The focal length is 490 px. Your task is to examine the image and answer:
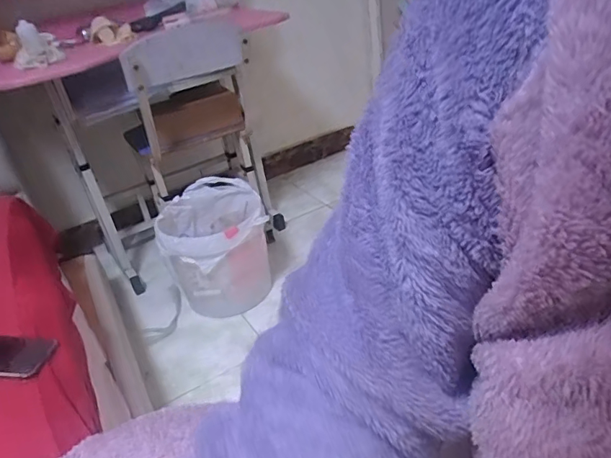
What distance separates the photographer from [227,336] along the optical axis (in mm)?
1208

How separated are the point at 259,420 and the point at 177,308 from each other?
1201 mm

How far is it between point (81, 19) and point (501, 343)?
4.638 ft

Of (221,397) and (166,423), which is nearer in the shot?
(166,423)

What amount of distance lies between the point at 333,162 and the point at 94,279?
1.038 m

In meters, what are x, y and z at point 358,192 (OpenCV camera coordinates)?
(0.028, -0.020, 0.265)

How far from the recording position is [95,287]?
4.235ft

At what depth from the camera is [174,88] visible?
1.289 meters

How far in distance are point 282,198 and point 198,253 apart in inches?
28.21

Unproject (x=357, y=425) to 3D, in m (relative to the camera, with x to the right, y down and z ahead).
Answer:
(0.030, 0.115, 0.288)

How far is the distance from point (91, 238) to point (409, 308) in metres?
1.697

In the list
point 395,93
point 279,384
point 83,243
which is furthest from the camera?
point 83,243

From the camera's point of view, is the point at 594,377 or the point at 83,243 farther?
the point at 83,243

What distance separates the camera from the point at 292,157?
2.049 metres

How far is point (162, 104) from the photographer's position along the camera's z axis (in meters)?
1.304

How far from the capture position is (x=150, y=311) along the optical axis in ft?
4.526

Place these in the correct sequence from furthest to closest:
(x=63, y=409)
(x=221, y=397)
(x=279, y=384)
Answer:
1. (x=221, y=397)
2. (x=63, y=409)
3. (x=279, y=384)

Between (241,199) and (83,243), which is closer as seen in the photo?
(241,199)

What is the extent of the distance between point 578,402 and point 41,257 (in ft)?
3.317

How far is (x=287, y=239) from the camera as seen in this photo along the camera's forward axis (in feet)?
5.386

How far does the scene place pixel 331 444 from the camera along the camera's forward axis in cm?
27.5

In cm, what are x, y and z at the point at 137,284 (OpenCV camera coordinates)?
(-49.9, 16.6, 146.6)

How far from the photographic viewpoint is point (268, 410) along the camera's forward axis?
283 millimetres
